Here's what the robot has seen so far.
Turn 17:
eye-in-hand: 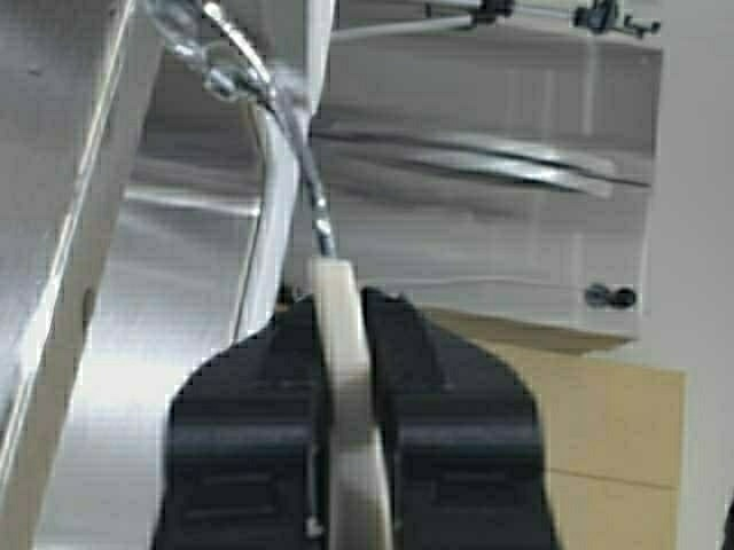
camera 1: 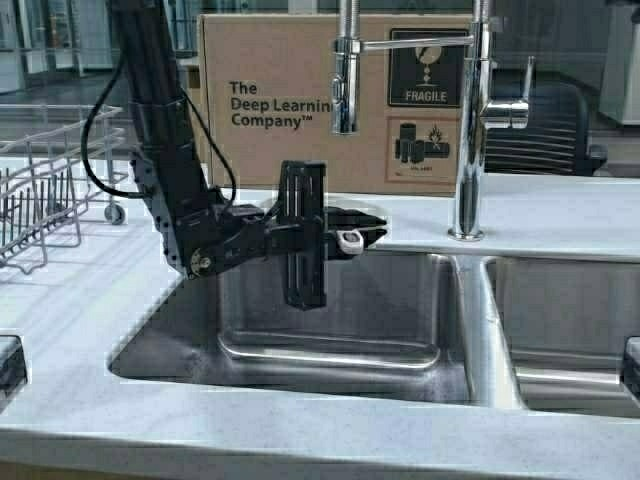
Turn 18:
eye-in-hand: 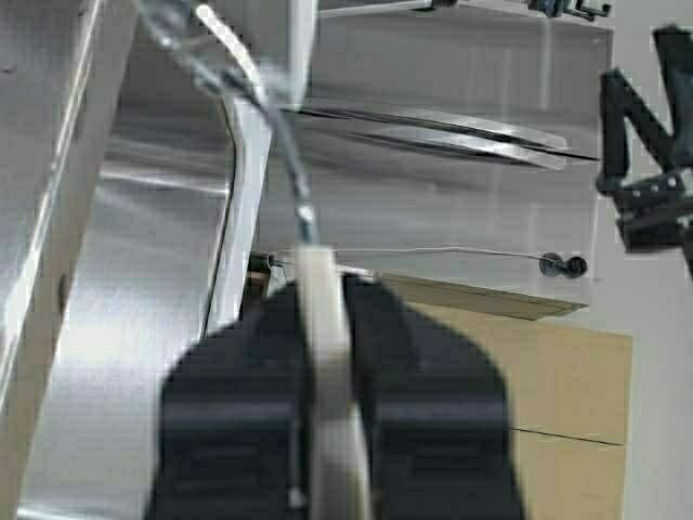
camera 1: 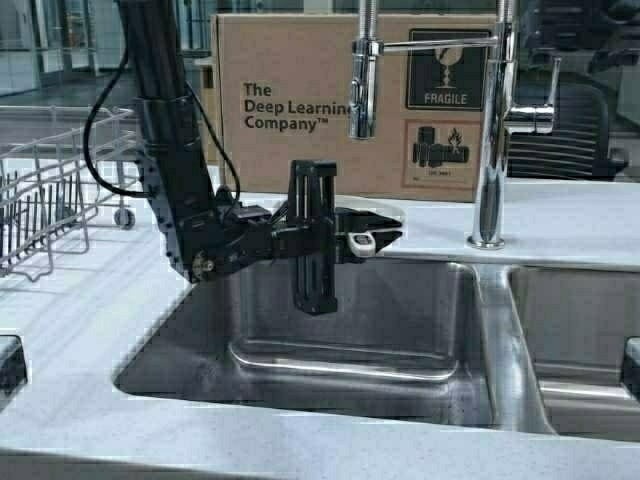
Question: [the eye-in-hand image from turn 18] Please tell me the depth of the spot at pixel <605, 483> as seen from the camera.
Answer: roughly 7.4 feet

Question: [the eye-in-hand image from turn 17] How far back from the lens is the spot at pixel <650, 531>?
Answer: roughly 7.3 feet

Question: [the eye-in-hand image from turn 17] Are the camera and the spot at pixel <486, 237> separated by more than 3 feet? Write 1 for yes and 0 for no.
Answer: 1

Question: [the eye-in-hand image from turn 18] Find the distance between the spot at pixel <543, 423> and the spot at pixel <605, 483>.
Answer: roughly 0.9 feet

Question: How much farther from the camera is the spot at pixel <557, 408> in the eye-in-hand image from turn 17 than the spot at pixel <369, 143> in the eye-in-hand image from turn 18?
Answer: 1.0 feet

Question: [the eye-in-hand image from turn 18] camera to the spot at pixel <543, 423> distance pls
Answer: roughly 7.5 feet

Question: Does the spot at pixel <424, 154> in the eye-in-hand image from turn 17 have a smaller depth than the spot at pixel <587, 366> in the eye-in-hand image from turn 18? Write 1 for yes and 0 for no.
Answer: 1

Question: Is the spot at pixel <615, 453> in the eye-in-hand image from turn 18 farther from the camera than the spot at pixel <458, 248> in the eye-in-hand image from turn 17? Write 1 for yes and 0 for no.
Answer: 1

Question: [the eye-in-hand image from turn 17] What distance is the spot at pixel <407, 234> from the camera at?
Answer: roughly 6.4 feet

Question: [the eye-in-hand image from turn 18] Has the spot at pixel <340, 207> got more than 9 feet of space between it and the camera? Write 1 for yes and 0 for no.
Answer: 0

